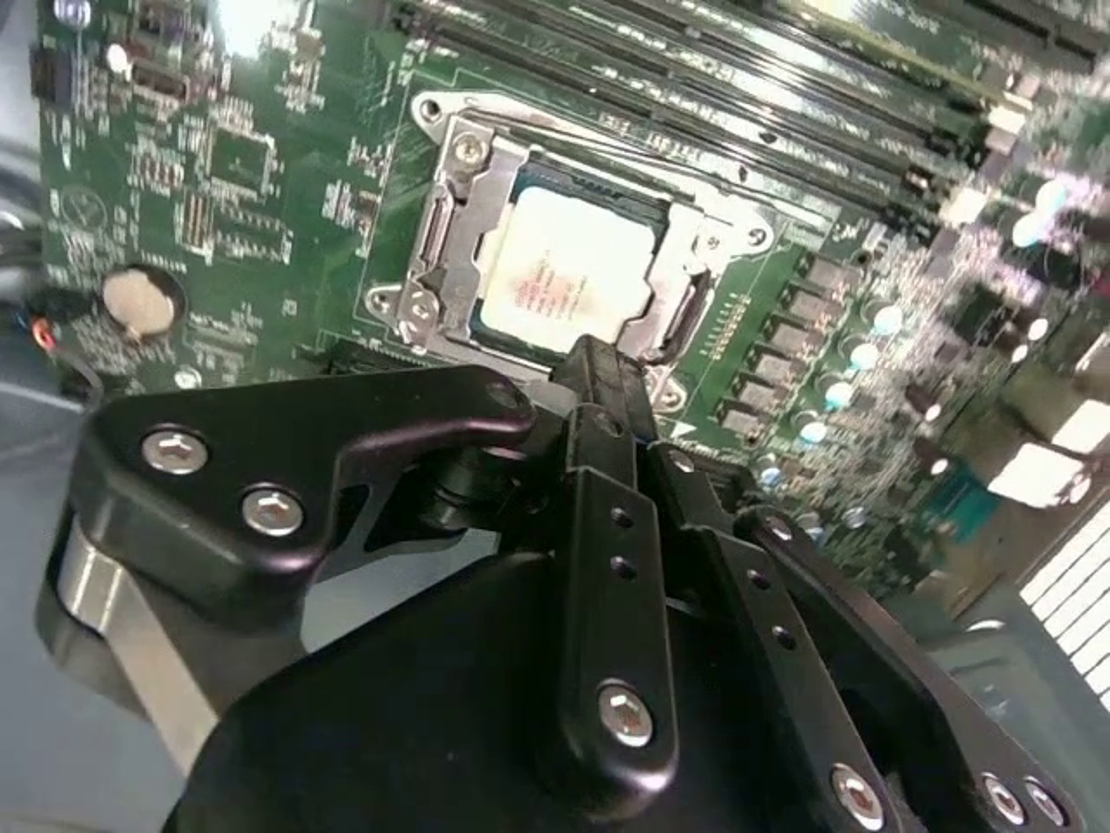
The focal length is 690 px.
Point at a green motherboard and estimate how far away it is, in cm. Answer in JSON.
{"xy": [885, 169], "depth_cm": 18.2}
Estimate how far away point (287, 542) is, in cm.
6.7
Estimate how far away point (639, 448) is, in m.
0.132
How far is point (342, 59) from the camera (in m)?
0.172
